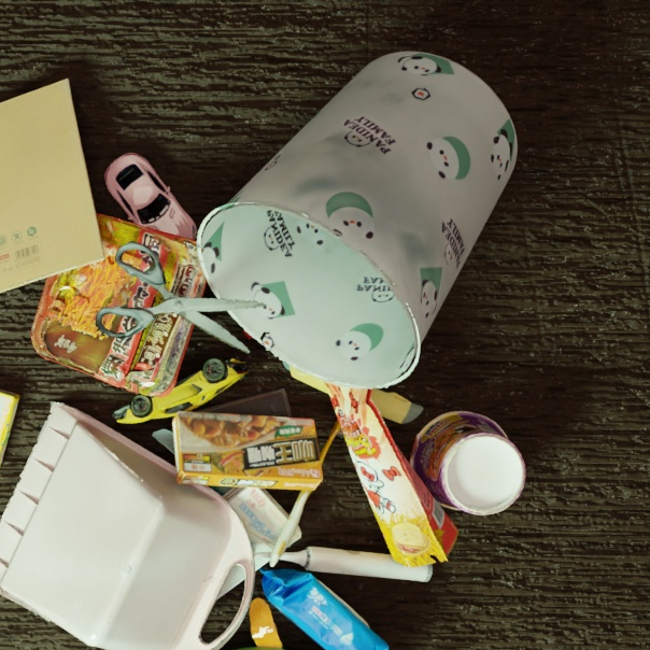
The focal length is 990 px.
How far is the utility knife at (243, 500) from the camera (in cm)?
106.9
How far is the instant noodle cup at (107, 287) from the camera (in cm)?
102.9
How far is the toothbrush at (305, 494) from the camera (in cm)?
105.4
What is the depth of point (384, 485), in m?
0.986
